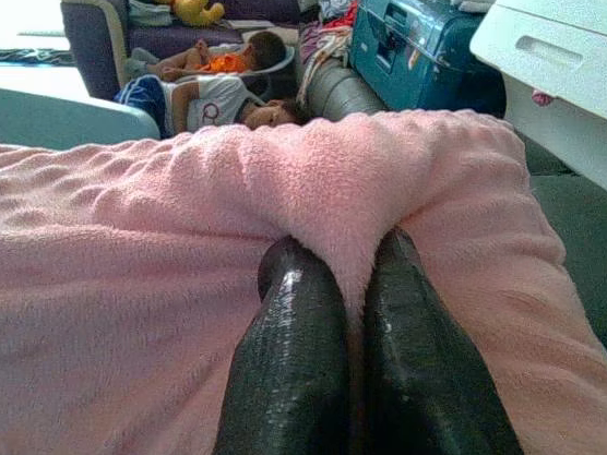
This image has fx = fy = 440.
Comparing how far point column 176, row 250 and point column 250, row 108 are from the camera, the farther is point column 250, row 108.
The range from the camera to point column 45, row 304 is 10 cm.
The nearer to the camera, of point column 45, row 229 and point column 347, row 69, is point column 45, row 229.
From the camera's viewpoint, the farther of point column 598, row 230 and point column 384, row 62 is point column 384, row 62.
